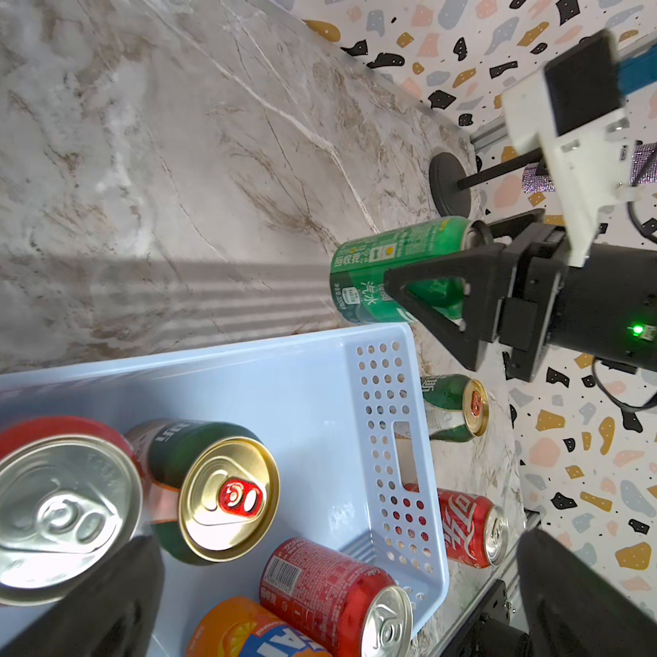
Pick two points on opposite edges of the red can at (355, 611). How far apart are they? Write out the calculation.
True span ~ 12.0 cm
Endpoints: (262, 574), (411, 633)
Apparent span = sqrt((411 - 262)**2 + (633 - 574)**2) = 160 px
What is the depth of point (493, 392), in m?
0.663
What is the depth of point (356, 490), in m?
0.393
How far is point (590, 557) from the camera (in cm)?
69.5
